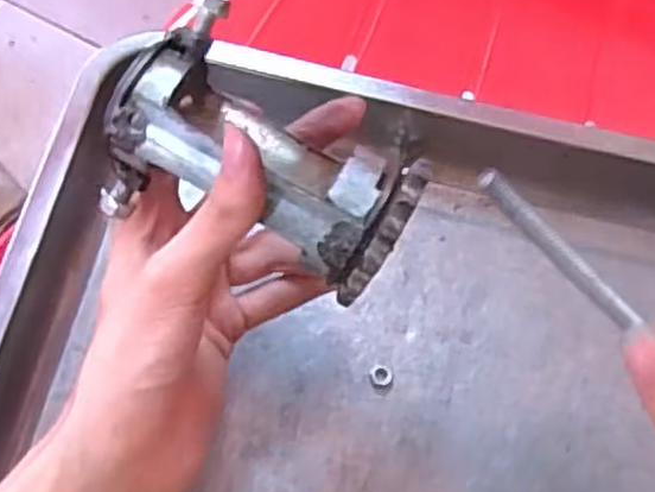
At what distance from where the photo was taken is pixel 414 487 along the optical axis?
396 millimetres

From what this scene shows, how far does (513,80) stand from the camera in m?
0.495

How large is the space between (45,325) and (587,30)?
1.090 ft

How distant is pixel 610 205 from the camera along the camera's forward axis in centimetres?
44.4

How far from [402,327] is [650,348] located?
0.154m

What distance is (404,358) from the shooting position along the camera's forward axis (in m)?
0.414

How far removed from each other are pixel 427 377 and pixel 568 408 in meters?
0.066

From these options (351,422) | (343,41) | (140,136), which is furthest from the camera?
(343,41)

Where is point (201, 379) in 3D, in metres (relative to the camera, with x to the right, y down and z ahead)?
(-0.047, 0.048, 0.312)

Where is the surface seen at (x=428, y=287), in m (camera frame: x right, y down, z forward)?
(0.049, 0.019, 0.428)

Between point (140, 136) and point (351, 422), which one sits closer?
point (140, 136)

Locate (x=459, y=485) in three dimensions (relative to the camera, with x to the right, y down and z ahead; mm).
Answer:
(58, 105, 398)

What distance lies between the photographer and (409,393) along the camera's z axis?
0.409m

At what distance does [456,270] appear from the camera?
432mm

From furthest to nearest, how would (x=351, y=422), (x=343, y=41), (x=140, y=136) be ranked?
(x=343, y=41) > (x=351, y=422) > (x=140, y=136)

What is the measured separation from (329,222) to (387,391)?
15.0 centimetres

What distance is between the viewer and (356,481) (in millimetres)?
394

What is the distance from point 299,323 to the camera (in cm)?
41.6

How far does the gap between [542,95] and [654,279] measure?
4.91 inches

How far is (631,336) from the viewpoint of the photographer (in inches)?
11.09

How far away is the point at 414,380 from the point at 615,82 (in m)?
0.210

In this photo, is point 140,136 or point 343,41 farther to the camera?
point 343,41
